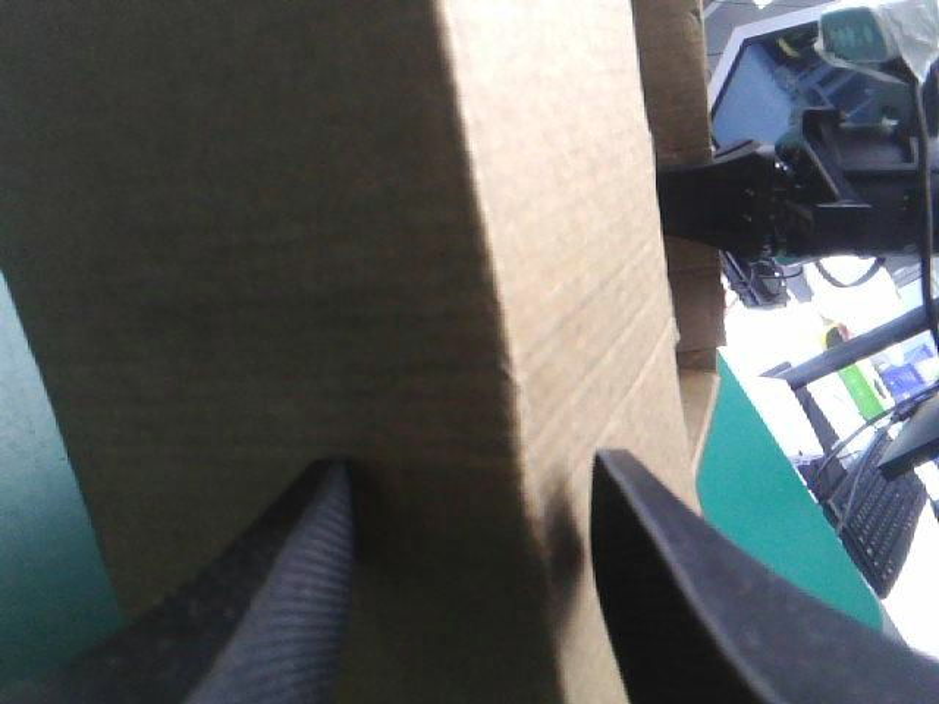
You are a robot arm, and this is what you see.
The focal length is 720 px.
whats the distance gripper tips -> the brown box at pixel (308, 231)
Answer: Estimated at 5.2 cm.
